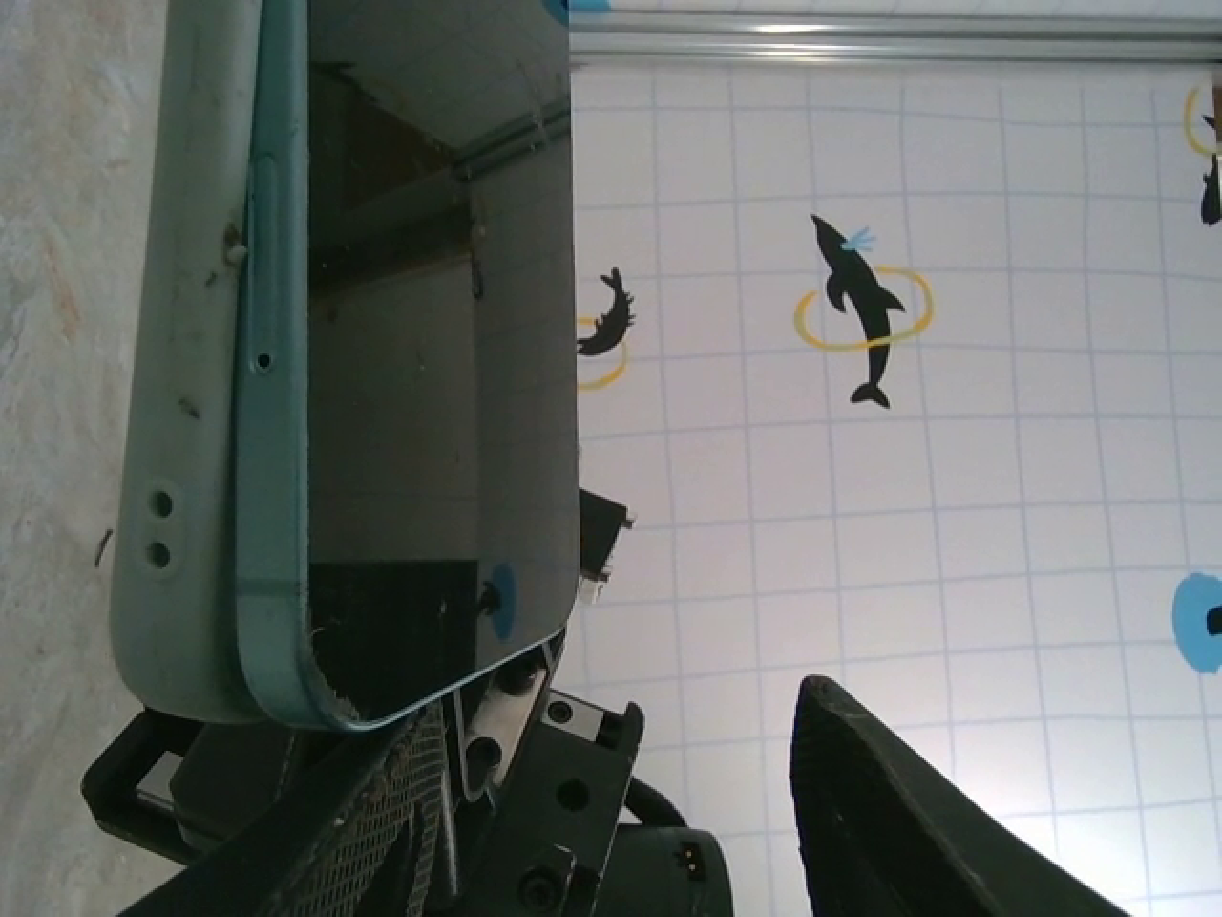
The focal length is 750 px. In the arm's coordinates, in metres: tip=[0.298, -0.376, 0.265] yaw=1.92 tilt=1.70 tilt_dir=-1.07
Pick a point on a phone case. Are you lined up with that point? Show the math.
Phone case: at (193, 344)
Going straight down, the gripper lands: left of the picture
Error right in the picture ≈ 0.004 m
Error up in the picture ≈ -0.049 m
Picture right, in the arm's axes = (cos(yaw), sin(yaw)) = (cos(1.92), sin(1.92)) = (-0.342, 0.940)
Picture up, in the arm's axes = (-sin(yaw), cos(yaw)) = (-0.940, -0.342)
Move = error right × picture right + error up × picture up = 0.004 × (-0.342, 0.940) + (-0.049) × (-0.940, -0.342) = (0.045, 0.021) m
New position = tip + move = (0.298, -0.376) + (0.045, 0.021) = (0.343, -0.355) m
Distance to move = √(0.045² + 0.021²) = 0.050 m
Lined up (within 0.02 m)? 0.050 ≥ 0.02, so no
